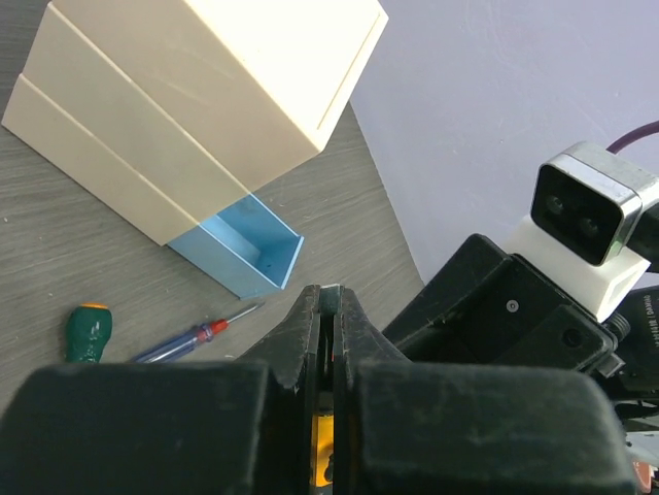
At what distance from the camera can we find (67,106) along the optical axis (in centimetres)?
30.1

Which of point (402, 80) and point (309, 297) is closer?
point (309, 297)

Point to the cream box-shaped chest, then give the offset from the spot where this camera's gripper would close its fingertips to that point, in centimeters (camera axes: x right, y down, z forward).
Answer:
(207, 93), offset (-7.6, -11.6, 10.6)

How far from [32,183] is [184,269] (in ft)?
0.51

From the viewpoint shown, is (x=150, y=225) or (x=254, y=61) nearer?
(x=254, y=61)

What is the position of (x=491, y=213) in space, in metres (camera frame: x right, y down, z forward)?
(0.296, -0.064, 0.735)

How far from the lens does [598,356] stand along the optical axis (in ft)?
0.52

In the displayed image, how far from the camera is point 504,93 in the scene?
2.176 feet

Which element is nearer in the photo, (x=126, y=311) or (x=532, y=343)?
(x=532, y=343)

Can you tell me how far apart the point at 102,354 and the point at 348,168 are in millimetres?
486

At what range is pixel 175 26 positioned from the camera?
228 mm

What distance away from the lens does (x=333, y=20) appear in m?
0.32

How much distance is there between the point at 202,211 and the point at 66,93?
0.13m

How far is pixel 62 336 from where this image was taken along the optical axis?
0.34m

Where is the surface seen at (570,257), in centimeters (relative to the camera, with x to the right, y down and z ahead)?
(11.2, 0.4, 18.6)

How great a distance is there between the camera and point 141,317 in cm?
38.8

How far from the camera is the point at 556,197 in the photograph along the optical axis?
180mm

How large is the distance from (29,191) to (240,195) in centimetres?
19.2
